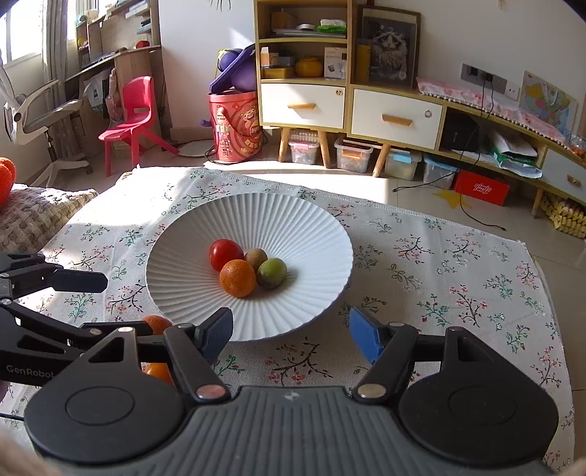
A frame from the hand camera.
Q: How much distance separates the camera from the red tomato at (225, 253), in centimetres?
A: 27.6 cm
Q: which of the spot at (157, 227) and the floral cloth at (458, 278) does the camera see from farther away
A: The spot at (157, 227)
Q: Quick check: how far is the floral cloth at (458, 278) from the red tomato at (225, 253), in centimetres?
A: 27.8 cm
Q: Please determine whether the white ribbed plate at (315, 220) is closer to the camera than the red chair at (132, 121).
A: Yes
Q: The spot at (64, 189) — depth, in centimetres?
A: 121.6 cm
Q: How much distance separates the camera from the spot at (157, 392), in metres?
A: 0.051 m
